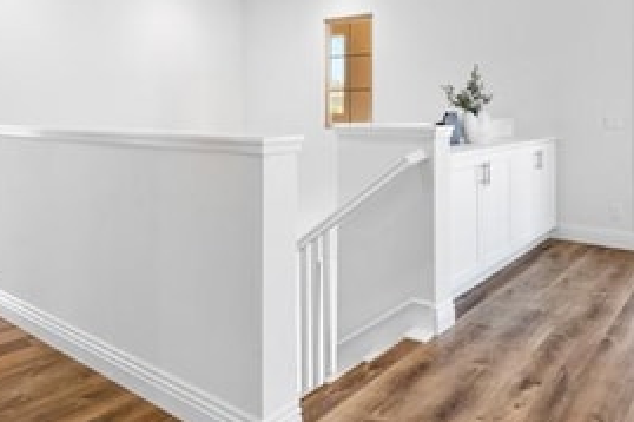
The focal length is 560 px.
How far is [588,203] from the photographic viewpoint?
4.71m

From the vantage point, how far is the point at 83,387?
2.58m

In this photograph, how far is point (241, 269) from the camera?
2.02 metres

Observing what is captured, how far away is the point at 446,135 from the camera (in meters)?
2.96

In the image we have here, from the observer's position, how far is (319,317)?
3.05 meters

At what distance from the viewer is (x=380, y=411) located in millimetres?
2322

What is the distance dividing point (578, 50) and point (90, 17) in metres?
4.75

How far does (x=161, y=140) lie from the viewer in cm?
222

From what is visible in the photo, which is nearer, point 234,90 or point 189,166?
point 189,166

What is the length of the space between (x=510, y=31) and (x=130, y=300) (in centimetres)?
408

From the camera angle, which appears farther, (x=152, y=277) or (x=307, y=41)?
(x=307, y=41)

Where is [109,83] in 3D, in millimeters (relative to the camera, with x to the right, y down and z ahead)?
(-2204, -1408, 5973)

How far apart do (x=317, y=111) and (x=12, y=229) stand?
4083mm

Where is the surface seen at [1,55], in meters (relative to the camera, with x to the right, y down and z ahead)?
(-2.86, -1.46, 5.08)

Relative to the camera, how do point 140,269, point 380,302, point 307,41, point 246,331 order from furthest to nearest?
point 307,41 > point 380,302 > point 140,269 > point 246,331

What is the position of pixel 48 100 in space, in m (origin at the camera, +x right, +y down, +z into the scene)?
(-2.60, -1.13, 5.49)

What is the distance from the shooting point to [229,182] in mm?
1996

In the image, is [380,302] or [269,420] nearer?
[269,420]

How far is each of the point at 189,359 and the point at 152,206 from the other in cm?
60

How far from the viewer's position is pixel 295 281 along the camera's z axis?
2.11 m

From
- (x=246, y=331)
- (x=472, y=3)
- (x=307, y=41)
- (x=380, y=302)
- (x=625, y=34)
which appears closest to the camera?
(x=246, y=331)

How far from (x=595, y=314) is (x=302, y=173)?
2.87m

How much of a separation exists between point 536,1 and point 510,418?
3.84m
